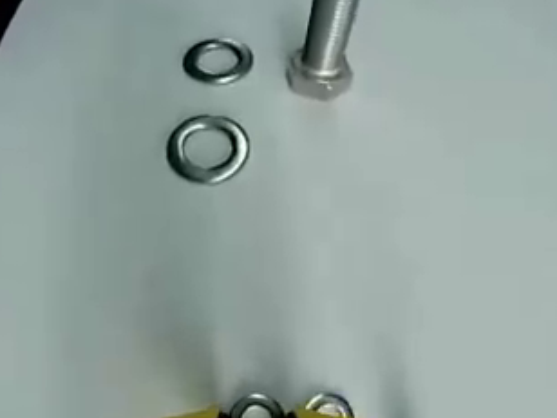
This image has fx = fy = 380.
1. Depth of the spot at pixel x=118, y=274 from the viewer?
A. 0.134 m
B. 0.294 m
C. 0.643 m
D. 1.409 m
A
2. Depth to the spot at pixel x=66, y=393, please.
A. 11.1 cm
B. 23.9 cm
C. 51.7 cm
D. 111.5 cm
A
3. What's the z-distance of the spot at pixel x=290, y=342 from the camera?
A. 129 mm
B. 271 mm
A
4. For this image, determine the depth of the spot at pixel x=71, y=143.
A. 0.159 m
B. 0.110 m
A
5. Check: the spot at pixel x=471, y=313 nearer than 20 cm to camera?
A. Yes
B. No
A
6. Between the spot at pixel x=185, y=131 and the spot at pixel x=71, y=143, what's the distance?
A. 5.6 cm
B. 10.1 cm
A
